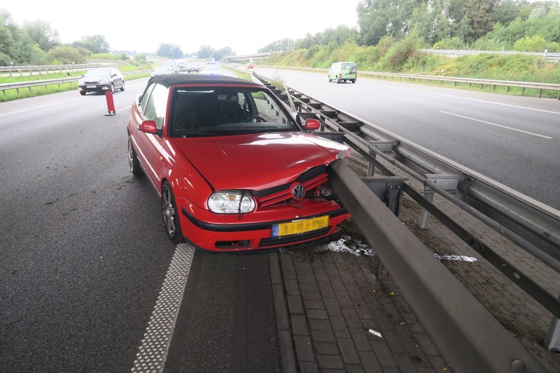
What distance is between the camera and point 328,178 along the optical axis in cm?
328

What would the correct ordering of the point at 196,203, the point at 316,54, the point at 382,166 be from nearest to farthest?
the point at 196,203, the point at 382,166, the point at 316,54

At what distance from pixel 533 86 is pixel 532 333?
64.2ft

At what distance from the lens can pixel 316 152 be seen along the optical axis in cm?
339

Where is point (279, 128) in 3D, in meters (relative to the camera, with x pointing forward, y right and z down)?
(4.20, 0.00, -0.68)

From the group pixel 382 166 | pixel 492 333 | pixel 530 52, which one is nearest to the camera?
pixel 492 333

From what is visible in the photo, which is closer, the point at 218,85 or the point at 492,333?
the point at 492,333

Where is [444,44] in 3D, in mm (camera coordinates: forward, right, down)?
(43156, 19956, -17228)

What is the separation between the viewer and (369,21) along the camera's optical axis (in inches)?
2382

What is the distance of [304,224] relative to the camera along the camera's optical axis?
3049 millimetres

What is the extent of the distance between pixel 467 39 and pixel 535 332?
56.5 metres

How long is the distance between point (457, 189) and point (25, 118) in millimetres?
13454

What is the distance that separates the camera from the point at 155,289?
9.82 ft

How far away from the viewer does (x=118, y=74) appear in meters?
22.5

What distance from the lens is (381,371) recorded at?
2.21 meters

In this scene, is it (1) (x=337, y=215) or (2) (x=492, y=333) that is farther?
(1) (x=337, y=215)

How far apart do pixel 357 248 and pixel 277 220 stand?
1.21 meters

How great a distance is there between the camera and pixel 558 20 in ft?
121

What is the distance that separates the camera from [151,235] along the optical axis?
3906 millimetres

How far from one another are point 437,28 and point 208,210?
58.2m

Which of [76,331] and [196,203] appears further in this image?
[196,203]

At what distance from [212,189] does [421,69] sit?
119 ft

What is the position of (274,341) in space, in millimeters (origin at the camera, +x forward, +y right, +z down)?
(2432, -35, 1062)
